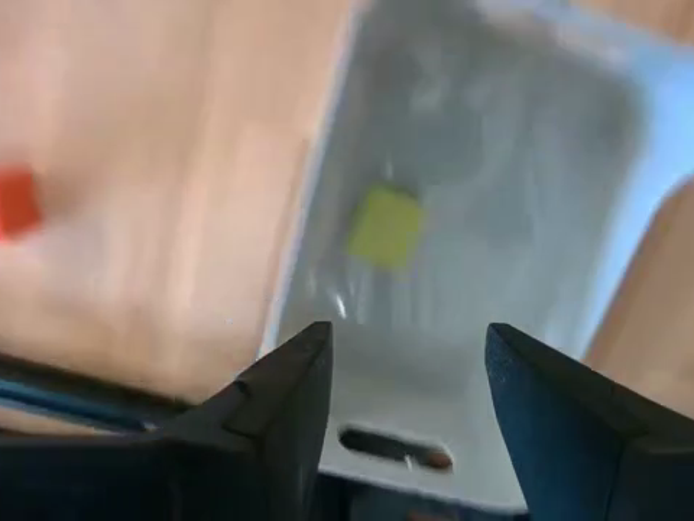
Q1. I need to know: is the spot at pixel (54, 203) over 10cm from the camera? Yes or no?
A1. yes

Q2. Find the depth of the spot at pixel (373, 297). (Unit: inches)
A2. 9.7in

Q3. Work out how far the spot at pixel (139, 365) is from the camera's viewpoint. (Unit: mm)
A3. 283mm

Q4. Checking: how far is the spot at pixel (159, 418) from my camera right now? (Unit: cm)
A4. 26.9cm

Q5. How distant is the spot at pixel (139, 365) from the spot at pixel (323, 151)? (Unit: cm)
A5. 17.1cm

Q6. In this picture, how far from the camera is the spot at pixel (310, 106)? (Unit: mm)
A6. 227mm

